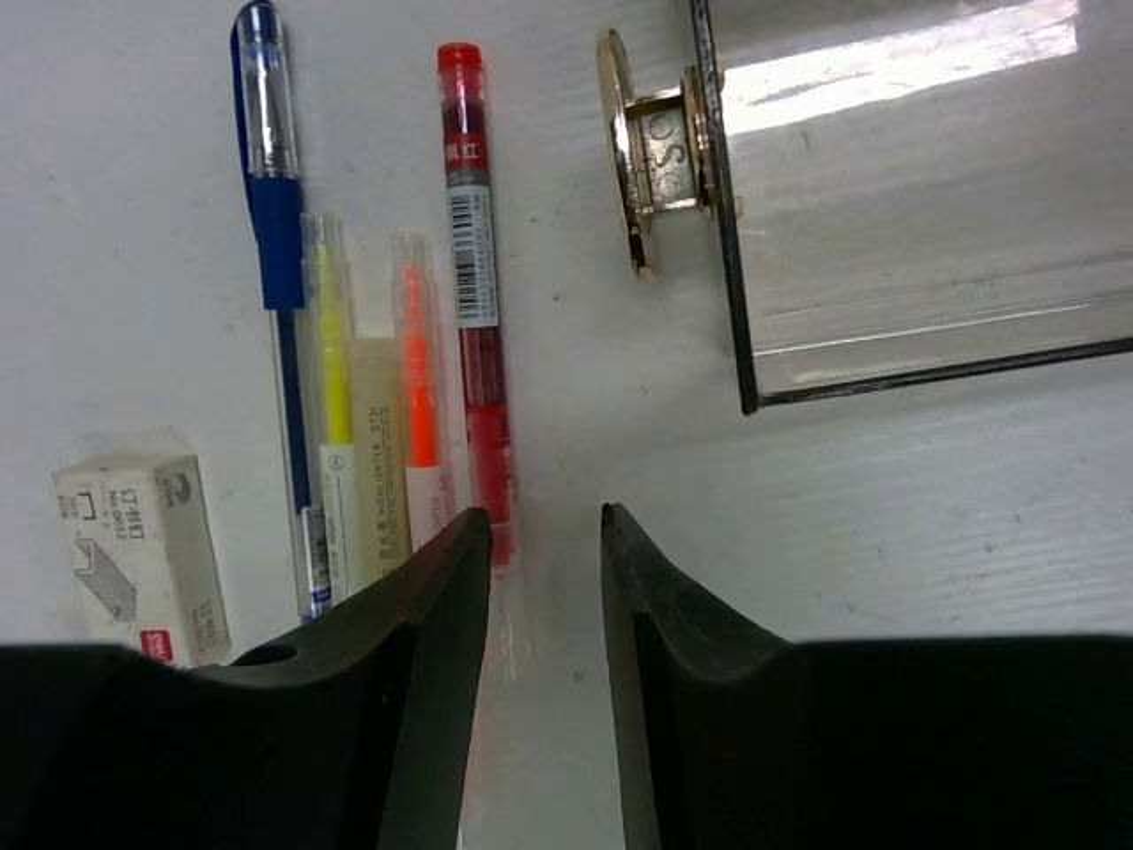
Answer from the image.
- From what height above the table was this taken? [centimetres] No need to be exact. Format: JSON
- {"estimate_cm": 15}
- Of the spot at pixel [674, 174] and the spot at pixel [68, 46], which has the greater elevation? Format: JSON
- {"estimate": "spot at pixel [674, 174]"}
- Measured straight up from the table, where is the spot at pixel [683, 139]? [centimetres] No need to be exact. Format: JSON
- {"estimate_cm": 4}
